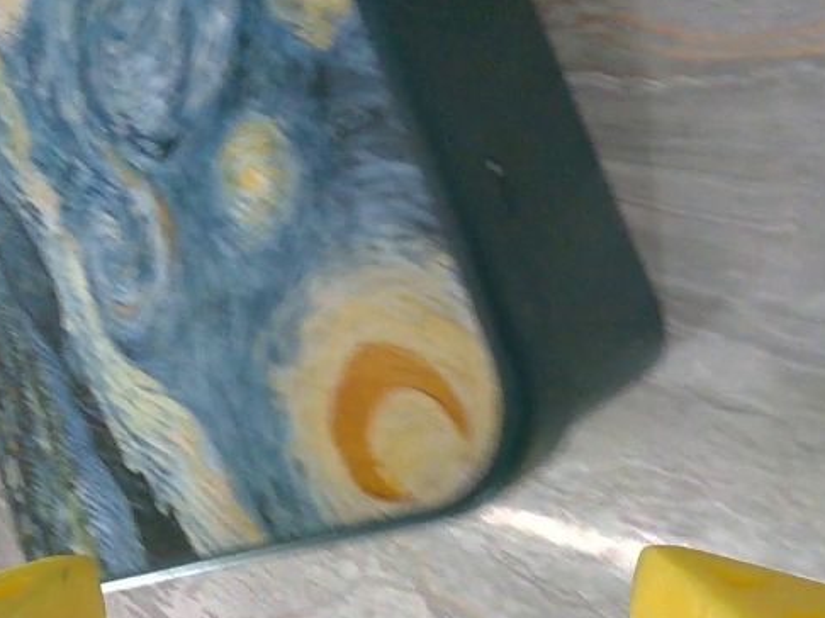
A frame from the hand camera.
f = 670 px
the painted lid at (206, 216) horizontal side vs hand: Left.
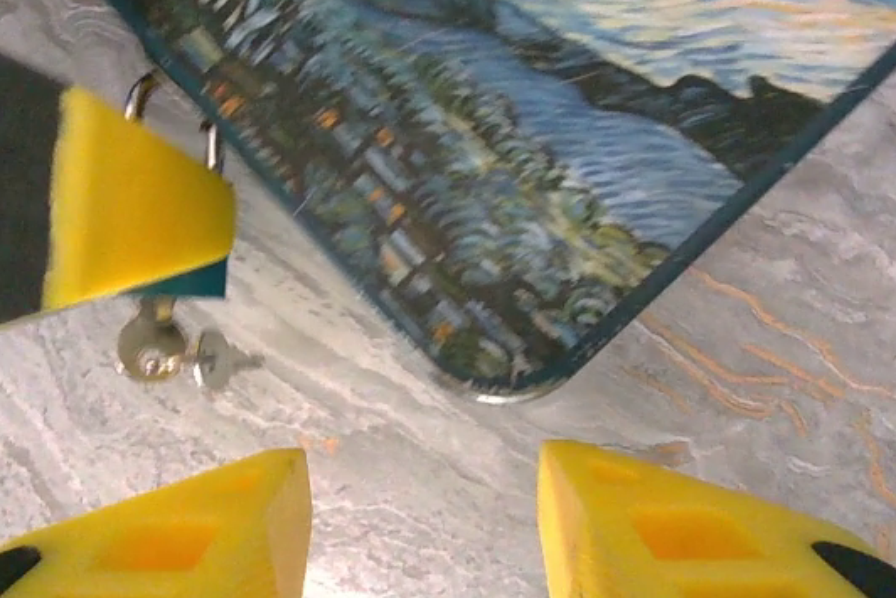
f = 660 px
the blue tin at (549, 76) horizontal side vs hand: Right.
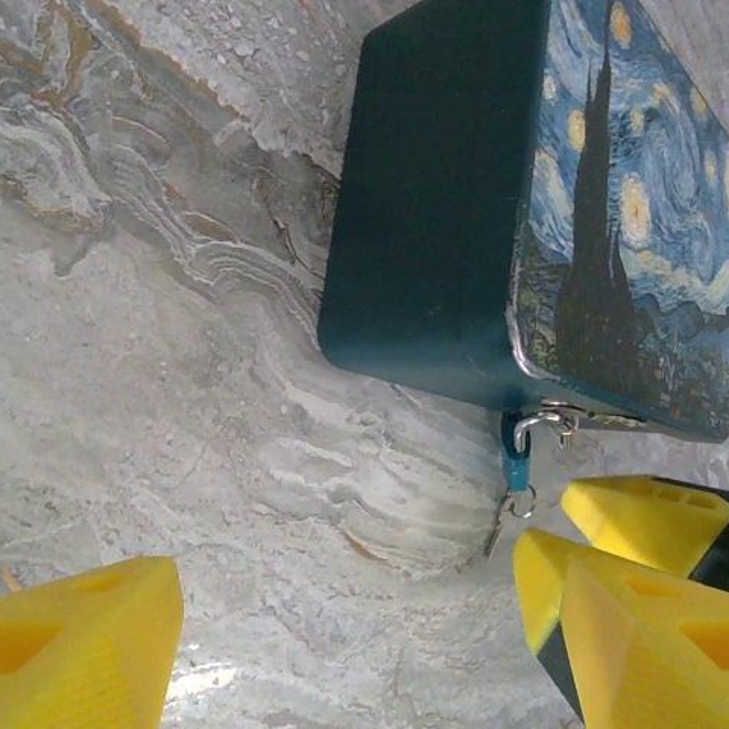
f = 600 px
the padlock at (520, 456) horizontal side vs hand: Right.
